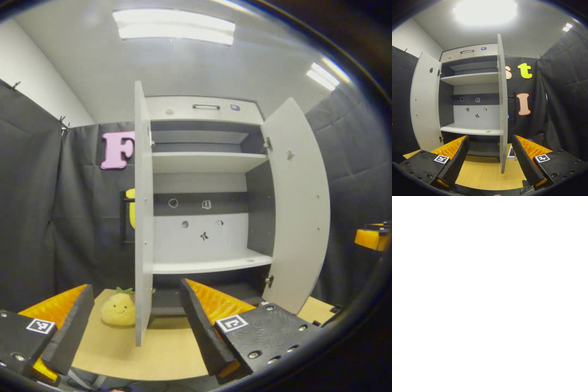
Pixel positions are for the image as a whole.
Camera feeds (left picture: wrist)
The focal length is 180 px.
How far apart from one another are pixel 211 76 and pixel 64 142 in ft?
1.501

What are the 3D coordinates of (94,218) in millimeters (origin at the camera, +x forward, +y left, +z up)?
(282, 187, -49)

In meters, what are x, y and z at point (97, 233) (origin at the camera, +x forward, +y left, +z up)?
(0.277, 0.178, -0.080)

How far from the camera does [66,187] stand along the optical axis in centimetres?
28.2

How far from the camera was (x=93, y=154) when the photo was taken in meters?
0.303

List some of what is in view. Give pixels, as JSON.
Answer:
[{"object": "small pineapple-shaped plush toy", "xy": [117, 309]}, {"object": "shoe cabinet", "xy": [206, 217]}, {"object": "table", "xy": [161, 353]}]

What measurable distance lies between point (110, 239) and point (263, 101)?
592 millimetres

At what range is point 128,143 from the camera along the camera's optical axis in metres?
0.312

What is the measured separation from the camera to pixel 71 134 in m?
0.306

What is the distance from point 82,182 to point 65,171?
57 millimetres

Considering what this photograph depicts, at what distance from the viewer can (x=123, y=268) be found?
269 mm

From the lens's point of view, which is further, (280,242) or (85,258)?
(85,258)

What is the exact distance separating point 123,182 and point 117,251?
14.7 cm

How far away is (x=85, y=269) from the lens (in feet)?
0.866

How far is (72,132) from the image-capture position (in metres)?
0.307

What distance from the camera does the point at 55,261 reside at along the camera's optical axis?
257mm

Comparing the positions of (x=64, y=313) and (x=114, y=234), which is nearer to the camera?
(x=64, y=313)

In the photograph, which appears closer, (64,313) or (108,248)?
(64,313)
